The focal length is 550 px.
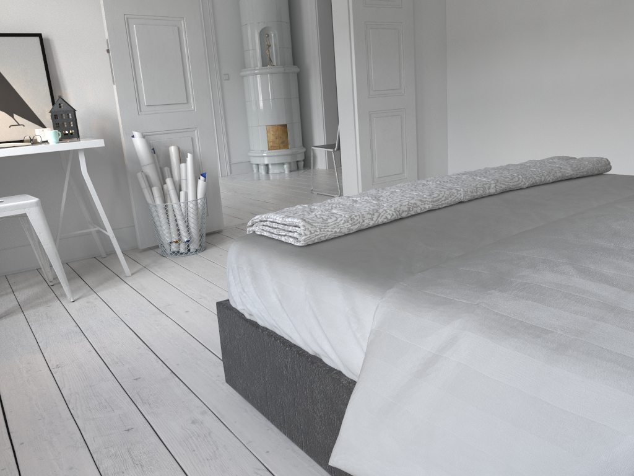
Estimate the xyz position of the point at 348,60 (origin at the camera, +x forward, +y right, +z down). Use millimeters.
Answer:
(4562, 265, -1458)

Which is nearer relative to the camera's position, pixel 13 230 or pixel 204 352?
pixel 204 352

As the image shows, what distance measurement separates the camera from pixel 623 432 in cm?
65

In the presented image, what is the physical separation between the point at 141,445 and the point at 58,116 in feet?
7.31

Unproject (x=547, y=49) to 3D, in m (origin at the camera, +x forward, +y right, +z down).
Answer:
(4.31, 1.81, -1.46)

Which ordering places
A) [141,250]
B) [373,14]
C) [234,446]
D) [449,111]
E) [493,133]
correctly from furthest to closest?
[449,111], [493,133], [373,14], [141,250], [234,446]

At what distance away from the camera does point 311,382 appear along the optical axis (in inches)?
50.5

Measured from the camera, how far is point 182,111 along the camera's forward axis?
3.72 metres

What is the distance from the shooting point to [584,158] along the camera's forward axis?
220cm

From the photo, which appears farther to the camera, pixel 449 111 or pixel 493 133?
pixel 449 111

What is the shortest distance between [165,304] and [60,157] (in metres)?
1.37

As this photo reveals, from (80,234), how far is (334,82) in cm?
445

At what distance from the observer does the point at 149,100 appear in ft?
11.6

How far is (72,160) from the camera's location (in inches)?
136

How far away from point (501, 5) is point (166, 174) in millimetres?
3089

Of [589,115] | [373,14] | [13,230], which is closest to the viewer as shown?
[13,230]

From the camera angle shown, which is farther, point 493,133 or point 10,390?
point 493,133

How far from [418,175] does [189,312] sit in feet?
10.6

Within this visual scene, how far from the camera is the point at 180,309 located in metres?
2.55

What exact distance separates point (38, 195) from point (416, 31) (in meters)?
3.39

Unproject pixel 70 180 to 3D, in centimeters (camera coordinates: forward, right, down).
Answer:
(340, -152, -34)

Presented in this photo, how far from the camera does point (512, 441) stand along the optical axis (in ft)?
2.40

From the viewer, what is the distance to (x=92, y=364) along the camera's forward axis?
6.74 ft
